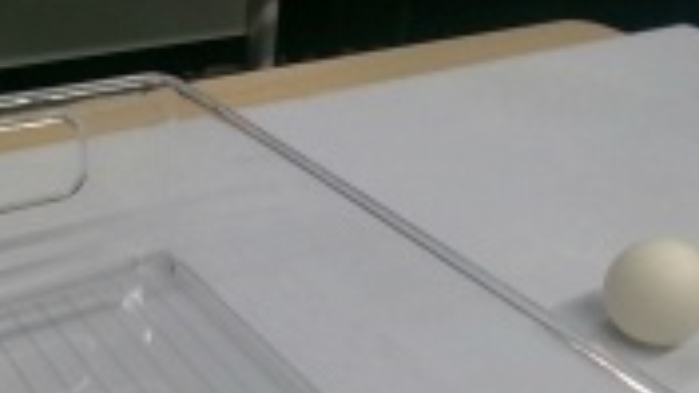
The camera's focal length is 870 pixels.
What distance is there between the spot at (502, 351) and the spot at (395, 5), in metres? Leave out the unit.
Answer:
2.022
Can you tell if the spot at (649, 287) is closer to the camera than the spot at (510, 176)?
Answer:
Yep.
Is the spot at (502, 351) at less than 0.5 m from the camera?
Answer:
Yep.
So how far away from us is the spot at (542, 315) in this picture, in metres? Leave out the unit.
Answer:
0.214
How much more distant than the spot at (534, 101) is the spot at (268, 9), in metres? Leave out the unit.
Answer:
1.509
